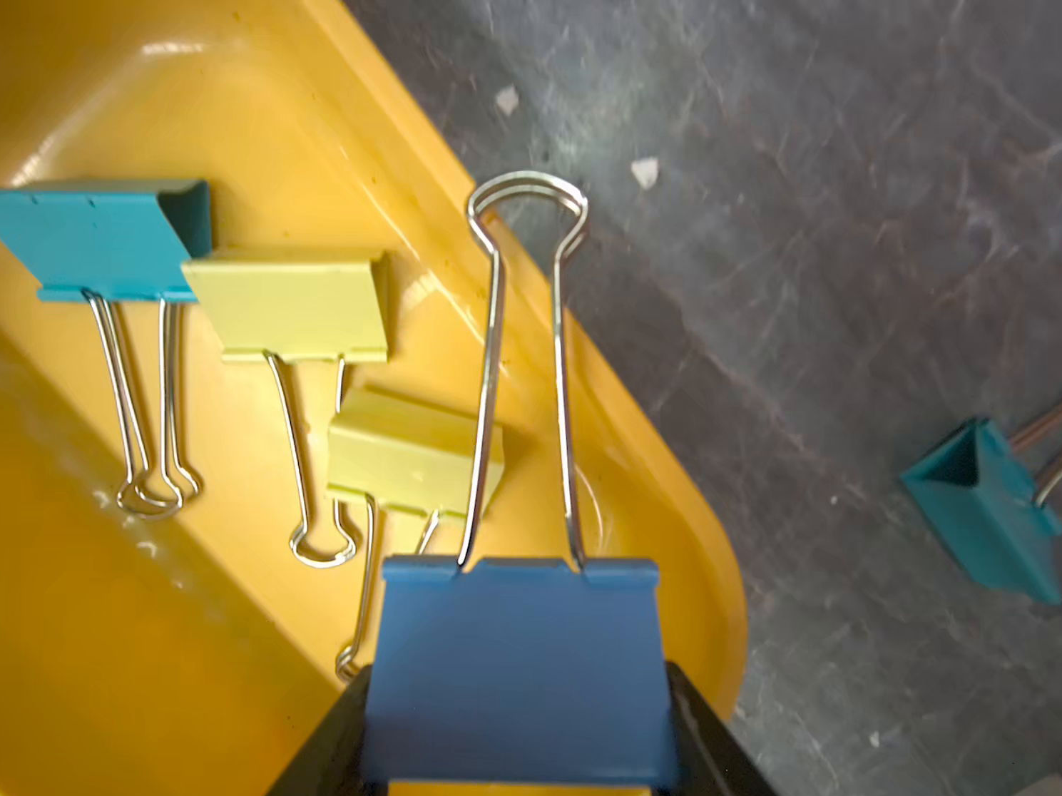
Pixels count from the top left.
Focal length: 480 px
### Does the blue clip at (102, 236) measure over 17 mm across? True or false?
True

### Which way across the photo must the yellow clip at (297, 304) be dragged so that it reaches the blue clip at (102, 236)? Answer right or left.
Left

